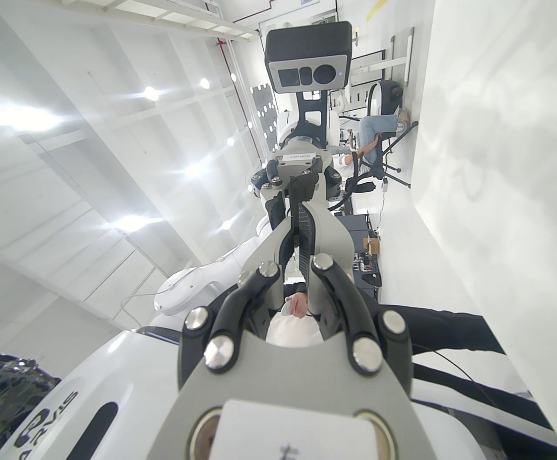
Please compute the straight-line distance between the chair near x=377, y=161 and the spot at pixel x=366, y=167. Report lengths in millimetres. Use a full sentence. The chair near x=377, y=161 and the spot at pixel x=366, y=167 sit about 173 millimetres from each other.
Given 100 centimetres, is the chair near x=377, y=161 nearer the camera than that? No.
